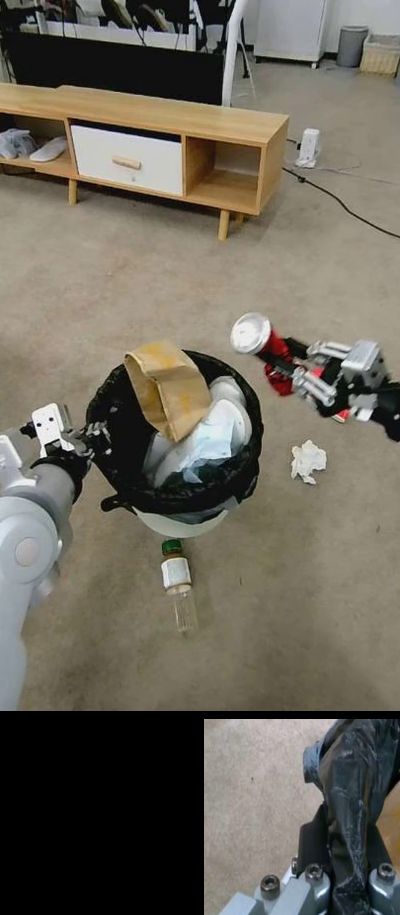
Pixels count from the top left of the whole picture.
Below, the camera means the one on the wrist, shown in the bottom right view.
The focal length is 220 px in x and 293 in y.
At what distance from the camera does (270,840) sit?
513mm

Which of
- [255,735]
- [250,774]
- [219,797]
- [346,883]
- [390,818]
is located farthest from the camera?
[255,735]

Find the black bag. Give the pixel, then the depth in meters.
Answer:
(361,762), 0.100 meters

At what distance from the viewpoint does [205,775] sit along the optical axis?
1.650 feet

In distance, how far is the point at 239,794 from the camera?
1.718ft

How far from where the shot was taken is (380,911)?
0.085 metres

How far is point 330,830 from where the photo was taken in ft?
0.330

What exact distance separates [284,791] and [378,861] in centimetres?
50.0

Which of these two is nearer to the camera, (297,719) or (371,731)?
(371,731)

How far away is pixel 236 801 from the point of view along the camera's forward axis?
1.683ft

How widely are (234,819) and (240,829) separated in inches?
0.79

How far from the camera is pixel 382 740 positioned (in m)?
0.118

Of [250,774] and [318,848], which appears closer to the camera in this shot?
[318,848]

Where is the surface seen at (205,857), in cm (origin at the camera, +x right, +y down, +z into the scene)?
(-18.6, 5.8, 43.8)

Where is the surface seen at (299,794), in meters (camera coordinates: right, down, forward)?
(-0.006, -0.045, 0.603)

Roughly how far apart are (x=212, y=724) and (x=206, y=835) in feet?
0.757

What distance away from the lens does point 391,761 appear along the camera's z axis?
0.128 metres
